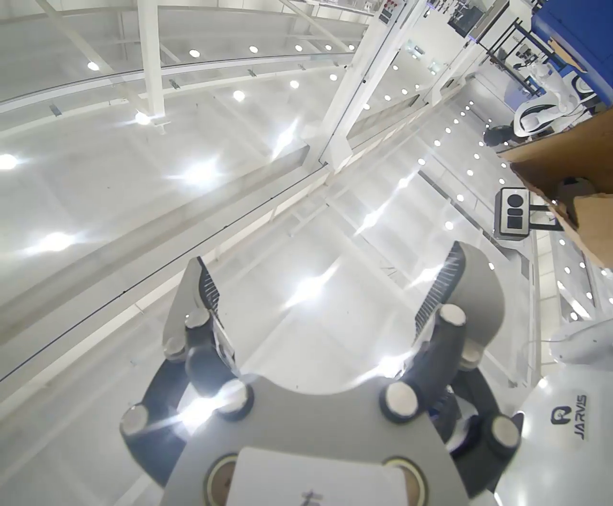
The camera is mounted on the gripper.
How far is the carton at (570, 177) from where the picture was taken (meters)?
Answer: Around 0.275 m.
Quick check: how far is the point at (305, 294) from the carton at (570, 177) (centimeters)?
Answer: Around 389.3 cm.
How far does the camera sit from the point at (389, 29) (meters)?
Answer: Around 3.566 m.
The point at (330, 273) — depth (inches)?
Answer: Around 165.4 in.
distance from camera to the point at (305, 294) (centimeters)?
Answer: Around 400.8 cm.
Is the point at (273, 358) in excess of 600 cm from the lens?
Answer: No.
